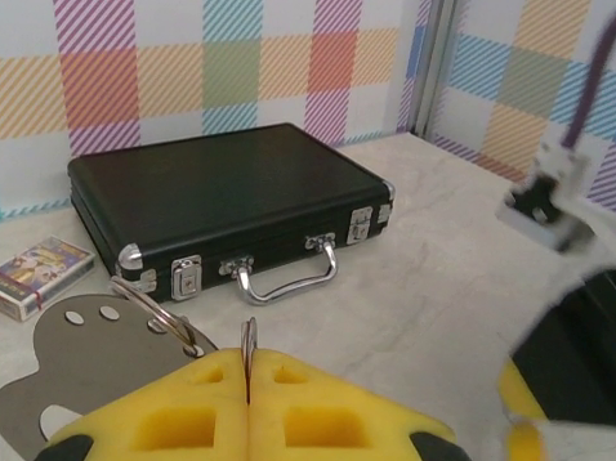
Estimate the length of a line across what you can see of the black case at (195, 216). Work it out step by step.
Physical size ≈ 30.8 cm
Edges: (90, 234), (390, 184)
Size in the image = √((390 - 90)² + (234 - 184)²) = 304 px
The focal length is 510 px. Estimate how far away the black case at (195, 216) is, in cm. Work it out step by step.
Distance = focal length × physical size / size in the image = 510 × 30.8 / 304 = 51.7 cm
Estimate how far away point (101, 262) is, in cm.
49.3
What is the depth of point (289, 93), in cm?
74.0
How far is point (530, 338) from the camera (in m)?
0.259
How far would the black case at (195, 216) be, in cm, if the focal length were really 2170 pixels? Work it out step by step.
Distance = focal length × physical size / size in the image = 2170 × 30.8 / 304 = 219.9 cm
